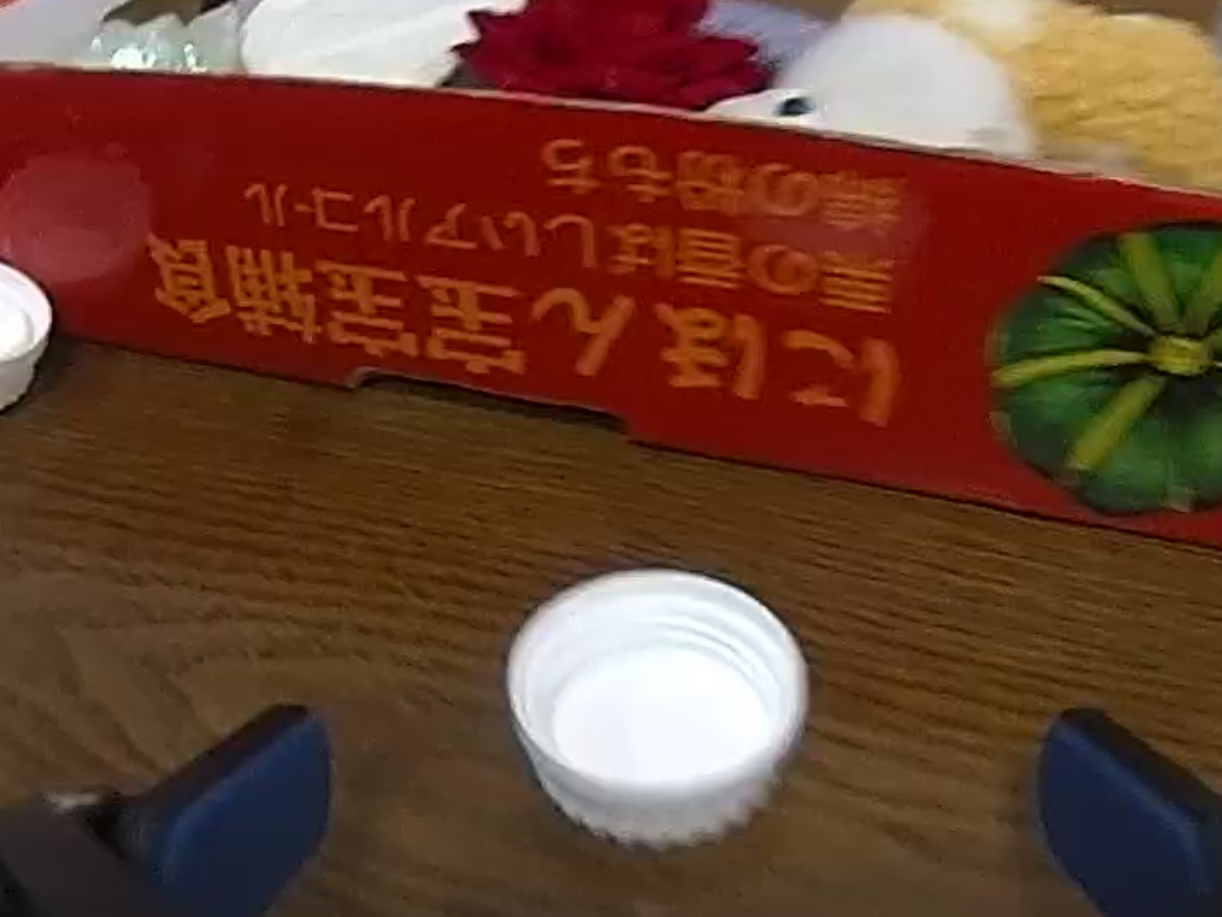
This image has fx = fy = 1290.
Which half of the picture (right or left) would you mask so that the part of the red cardboard box at <1097, 349> disappears?
Right.
Viewed upside down, would the ribbed white plastic cap at <655, 690> look higher in the photo than the red flower at <607, 30>?
Yes.
Looking at a transparency of this image from its reverse side, is the red cardboard box at <1097, 349> to the left or right?
Left.
